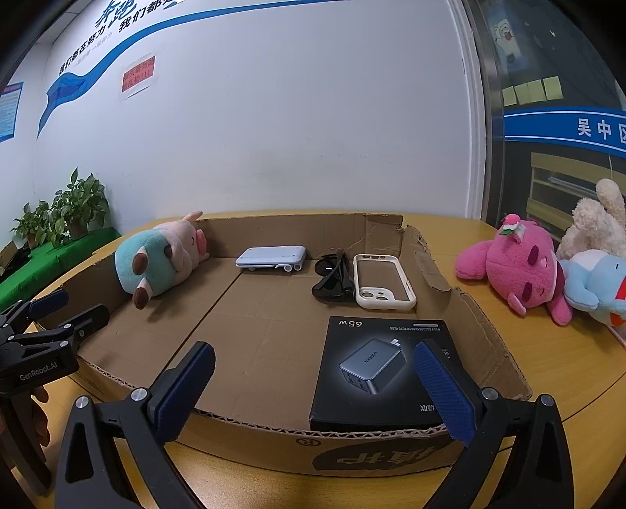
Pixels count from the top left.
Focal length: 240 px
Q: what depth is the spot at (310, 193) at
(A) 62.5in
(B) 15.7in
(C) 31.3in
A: (C)
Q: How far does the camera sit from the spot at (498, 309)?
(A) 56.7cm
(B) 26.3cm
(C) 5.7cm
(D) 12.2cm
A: (B)
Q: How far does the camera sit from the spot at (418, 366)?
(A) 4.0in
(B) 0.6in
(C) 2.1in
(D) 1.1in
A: (A)
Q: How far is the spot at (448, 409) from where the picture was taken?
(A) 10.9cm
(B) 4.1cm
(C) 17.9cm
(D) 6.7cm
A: (D)
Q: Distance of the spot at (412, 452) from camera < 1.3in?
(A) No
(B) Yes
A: (A)
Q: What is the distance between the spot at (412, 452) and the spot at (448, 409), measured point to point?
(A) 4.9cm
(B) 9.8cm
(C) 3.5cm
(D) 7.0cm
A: (C)
